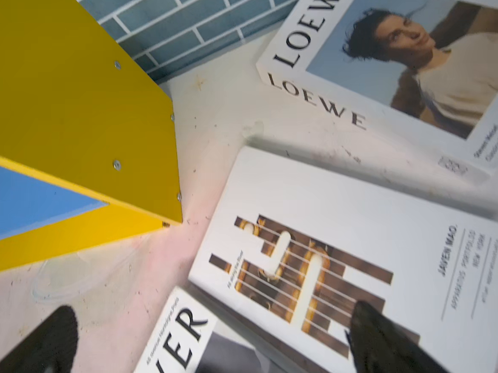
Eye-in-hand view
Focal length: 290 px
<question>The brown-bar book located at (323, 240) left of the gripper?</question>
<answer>No</answer>
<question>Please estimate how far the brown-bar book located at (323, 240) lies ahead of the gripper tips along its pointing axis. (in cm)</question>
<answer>17.0</answer>
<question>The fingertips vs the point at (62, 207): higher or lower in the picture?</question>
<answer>Lower</answer>
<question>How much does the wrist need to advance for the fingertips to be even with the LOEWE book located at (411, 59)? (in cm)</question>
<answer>25.9</answer>
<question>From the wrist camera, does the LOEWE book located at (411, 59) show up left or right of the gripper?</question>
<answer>right</answer>
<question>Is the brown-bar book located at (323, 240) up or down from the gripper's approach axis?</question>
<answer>down</answer>
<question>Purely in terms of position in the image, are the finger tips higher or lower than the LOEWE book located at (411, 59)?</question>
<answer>Lower</answer>
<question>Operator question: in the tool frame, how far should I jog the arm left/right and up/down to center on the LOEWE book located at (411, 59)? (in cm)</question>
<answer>right: 22.5, then up: 3.3</answer>
